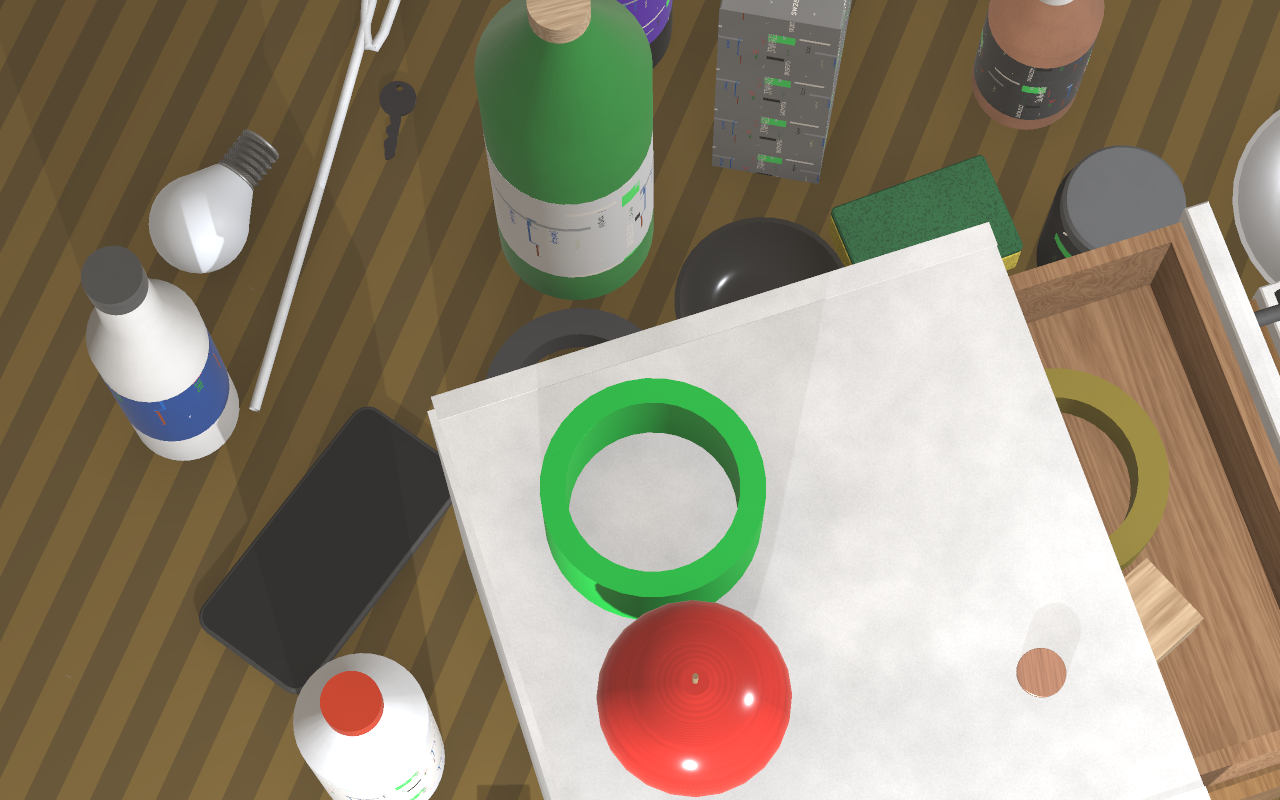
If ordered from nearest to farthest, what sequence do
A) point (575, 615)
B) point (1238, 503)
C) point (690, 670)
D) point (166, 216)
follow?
point (690, 670), point (575, 615), point (1238, 503), point (166, 216)

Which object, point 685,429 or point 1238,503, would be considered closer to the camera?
point 685,429

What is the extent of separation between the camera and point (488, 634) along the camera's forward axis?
1601mm

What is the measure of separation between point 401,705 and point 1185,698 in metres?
0.383

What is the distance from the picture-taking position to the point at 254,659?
158.9cm

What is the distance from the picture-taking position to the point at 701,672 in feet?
4.001

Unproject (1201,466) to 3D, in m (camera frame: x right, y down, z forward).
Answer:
(0.272, 0.032, 1.417)

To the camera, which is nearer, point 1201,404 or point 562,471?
point 562,471

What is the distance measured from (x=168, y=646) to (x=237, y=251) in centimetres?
22.3

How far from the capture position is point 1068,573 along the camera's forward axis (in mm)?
1310

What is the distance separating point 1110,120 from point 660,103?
10.19 inches

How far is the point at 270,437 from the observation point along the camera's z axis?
1633 millimetres

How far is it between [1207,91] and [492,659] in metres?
0.526

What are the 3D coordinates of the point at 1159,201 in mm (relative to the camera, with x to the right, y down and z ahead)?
(278, -106, 1565)

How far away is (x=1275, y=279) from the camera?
5.350 ft

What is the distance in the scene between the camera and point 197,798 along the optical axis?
157.6cm

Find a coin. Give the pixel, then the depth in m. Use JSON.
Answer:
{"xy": [1041, 672], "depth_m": 1.295}

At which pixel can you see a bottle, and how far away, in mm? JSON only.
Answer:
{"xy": [368, 731], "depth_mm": 1430}

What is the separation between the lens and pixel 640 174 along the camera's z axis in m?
1.523
